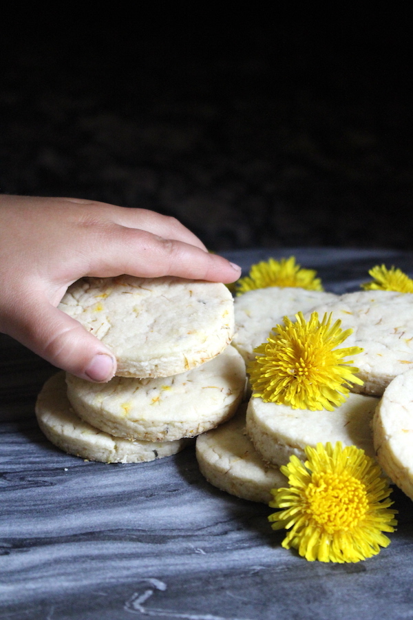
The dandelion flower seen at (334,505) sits 28.0 centimeters from the camera.
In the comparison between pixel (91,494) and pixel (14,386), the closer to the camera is pixel (91,494).
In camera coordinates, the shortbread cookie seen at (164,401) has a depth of 32.0 centimeters.
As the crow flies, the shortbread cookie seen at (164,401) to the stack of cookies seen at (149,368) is 1.6 centimeters.
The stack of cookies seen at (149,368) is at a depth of 31.1 centimeters.
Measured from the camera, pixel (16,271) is 31.7 centimeters away.
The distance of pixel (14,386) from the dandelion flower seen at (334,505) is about 16.3 centimeters.
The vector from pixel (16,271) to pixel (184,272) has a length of 6.0 centimeters.
